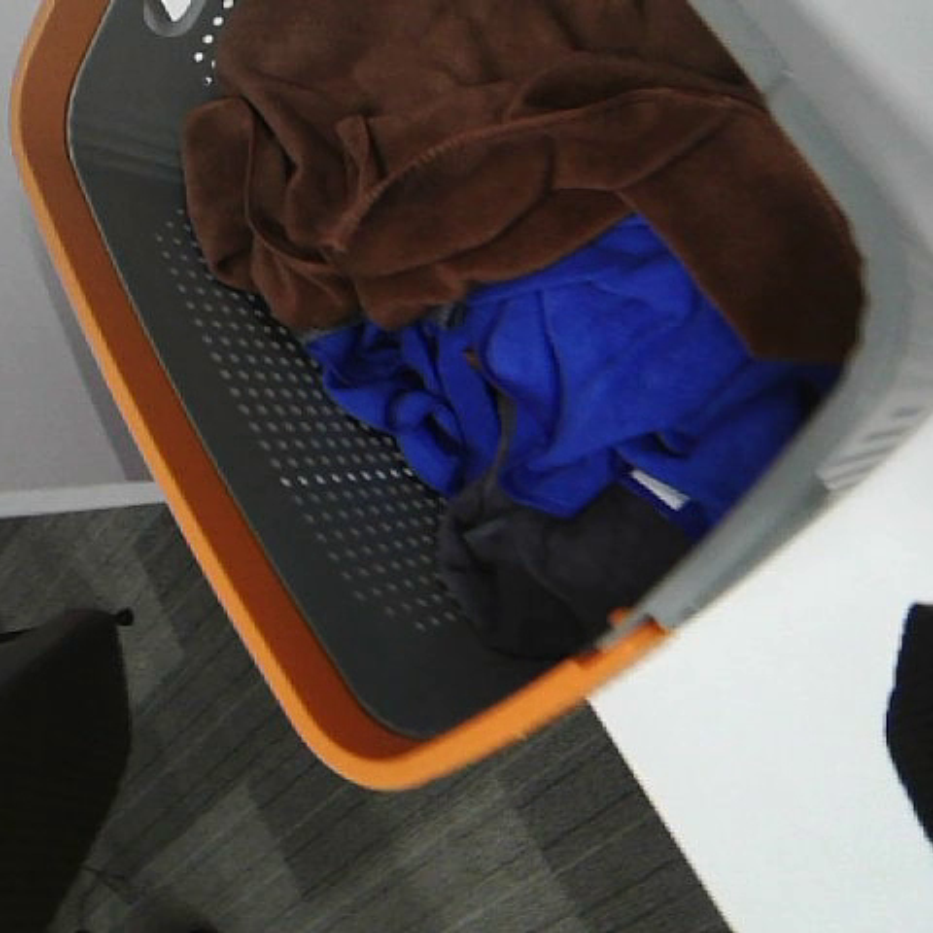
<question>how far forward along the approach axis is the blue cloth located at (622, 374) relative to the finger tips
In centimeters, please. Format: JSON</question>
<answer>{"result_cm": 27.5}</answer>
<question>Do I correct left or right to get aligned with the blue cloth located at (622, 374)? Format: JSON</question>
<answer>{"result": "right"}</answer>
